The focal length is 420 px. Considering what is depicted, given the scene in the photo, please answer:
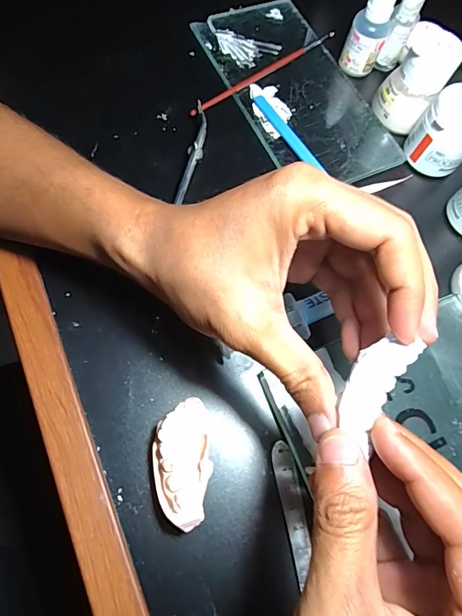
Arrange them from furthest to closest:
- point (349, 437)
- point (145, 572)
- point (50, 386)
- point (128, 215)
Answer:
point (50, 386) > point (145, 572) > point (128, 215) > point (349, 437)

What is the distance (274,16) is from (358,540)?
0.41 m

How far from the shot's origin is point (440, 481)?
15.2 centimetres

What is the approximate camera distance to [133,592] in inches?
8.49

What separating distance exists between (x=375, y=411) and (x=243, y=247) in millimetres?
86

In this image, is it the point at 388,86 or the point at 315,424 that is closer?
the point at 315,424

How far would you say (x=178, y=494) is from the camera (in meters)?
0.22

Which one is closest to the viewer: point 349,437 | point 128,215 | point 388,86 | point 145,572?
point 349,437

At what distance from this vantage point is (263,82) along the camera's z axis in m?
0.34

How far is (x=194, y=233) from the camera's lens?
0.18 meters

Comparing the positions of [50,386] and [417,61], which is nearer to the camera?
[50,386]

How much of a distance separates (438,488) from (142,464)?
0.504ft

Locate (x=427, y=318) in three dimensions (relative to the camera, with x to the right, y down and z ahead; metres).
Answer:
(0.085, 0.004, 0.182)

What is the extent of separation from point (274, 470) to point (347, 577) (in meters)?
0.10

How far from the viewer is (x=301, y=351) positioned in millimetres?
181

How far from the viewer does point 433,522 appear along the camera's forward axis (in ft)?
0.49

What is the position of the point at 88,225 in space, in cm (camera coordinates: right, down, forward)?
(-7.2, -4.2, 20.9)

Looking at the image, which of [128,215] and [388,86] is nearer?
[128,215]

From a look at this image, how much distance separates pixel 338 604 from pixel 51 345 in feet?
0.64

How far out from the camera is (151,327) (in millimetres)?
266

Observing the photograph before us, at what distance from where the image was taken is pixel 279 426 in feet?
0.84

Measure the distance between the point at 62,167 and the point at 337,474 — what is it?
7.49 inches

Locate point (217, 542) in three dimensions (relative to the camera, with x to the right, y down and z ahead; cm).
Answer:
(-0.7, 12.4, 22.8)
